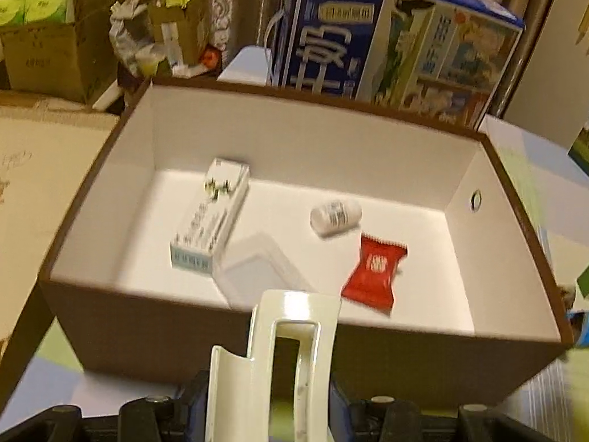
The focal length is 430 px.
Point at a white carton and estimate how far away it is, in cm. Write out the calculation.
Location: (204, 230)
Edges: (189, 206), (232, 225)
Size in pixels = sqrt((232 - 189)^2 + (225 - 206)^2) = 47 px
Actual size ≈ 4.3 cm
Depth = focal length * actual size / size in pixels = 430 * 4.3 / 47 = 39.3 cm
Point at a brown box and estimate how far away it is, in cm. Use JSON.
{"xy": [476, 320], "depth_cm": 36.8}
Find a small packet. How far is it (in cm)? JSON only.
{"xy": [368, 284], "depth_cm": 36.7}
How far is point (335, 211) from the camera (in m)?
0.403
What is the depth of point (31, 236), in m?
0.713
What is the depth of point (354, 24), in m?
0.382
